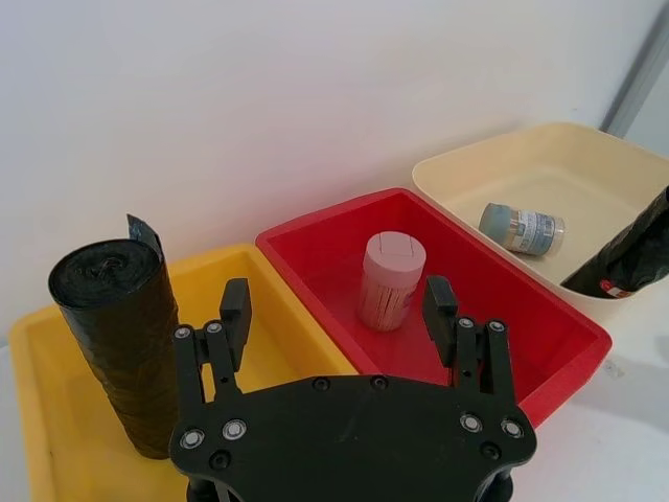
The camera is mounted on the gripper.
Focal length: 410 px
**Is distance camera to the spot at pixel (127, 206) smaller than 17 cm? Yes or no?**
no

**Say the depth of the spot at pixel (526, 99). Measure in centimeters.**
60.7 cm

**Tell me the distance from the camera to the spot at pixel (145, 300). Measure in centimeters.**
18.7 cm

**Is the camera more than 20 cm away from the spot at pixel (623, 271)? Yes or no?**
yes

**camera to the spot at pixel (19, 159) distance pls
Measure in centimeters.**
28.4 cm

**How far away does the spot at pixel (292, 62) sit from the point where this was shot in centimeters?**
36.0 cm

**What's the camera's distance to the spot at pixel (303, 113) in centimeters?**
39.7 cm

